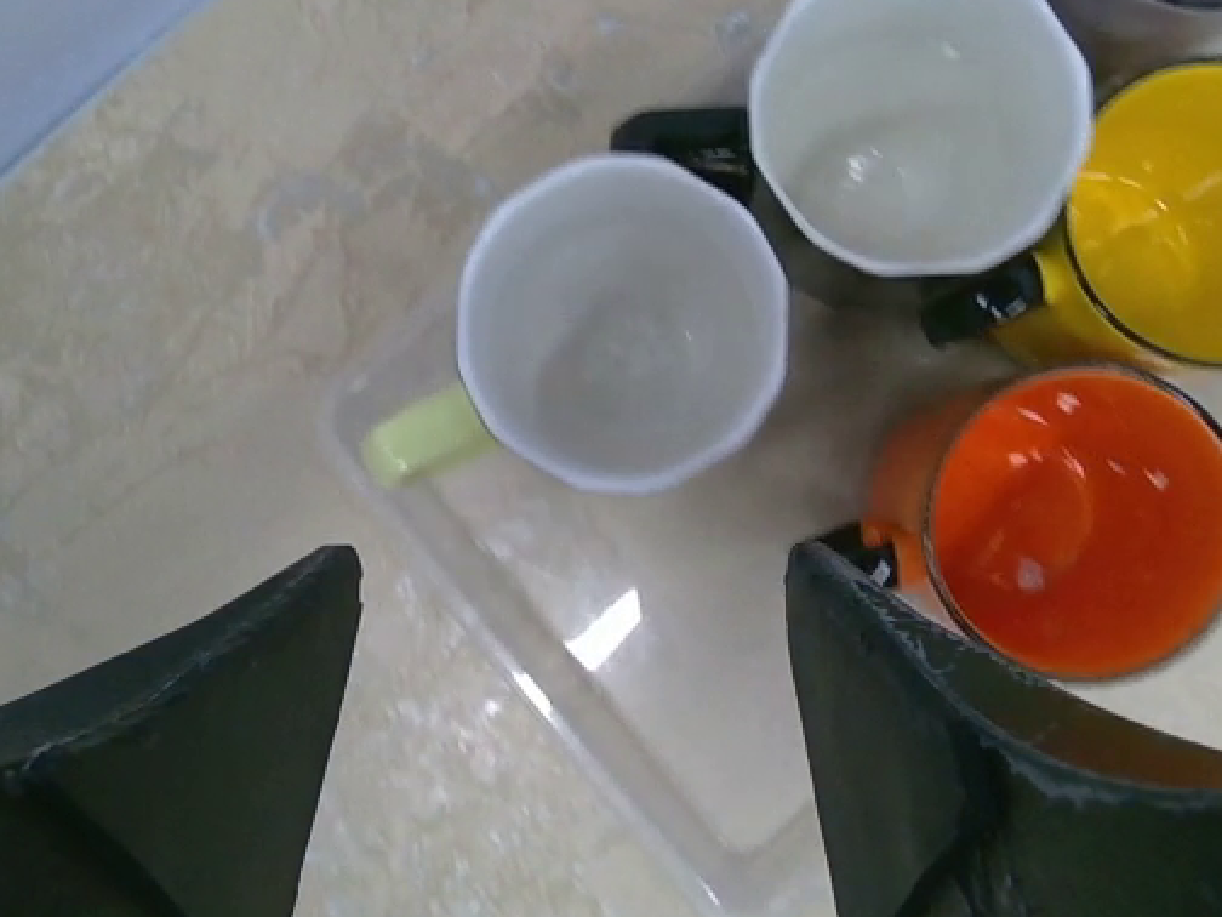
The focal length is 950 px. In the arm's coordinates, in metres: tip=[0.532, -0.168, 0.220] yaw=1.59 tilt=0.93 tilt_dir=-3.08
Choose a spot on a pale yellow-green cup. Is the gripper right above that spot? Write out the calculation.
Pale yellow-green cup: at (624, 292)
Where the gripper would land: (621, 531)
Offset right in the picture: about 0.001 m
Offset up in the picture: about 0.086 m
Picture right, in the arm's axes = (cos(yaw), sin(yaw)) = (cos(1.59), sin(1.59)) = (-0.019, 1.000)
Picture up, in the arm's axes = (-sin(yaw), cos(yaw)) = (-1.000, -0.019)
Move = offset right * picture right + offset up * picture up = 0.001 * (-0.019, 1.000) + 0.086 * (-1.000, -0.019) = (-0.086, -0.001) m
New position = tip + move = (0.532, -0.168) + (-0.086, -0.001) = (0.446, -0.169) m
Length of the move = sqrt((-0.086)^2 + (-0.001)^2) = 0.086 m
Lined up (within 0.02 m)? 0.086 >= 0.02, so no
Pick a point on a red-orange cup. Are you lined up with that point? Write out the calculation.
Red-orange cup: at (1060, 510)
Where the gripper would land: (621, 531)
Offset right in the picture: about 0.154 m
Offset up in the picture: about 0.009 m
Picture right, in the arm's axes = (cos(yaw), sin(yaw)) = (cos(1.59), sin(1.59)) = (-0.019, 1.000)
Picture up, in the arm's axes = (-sin(yaw), cos(yaw)) = (-1.000, -0.019)
Move = offset right * picture right + offset up * picture up = 0.154 * (-0.019, 1.000) + 0.009 * (-1.000, -0.019) = (-0.012, 0.154) m
New position = tip + move = (0.532, -0.168) + (-0.012, 0.154) = (0.520, -0.014) m
Length of the move = sqrt((-0.012)^2 + 0.154^2) = 0.154 m
Lined up (within 0.02 m)? 0.154 >= 0.02, so no
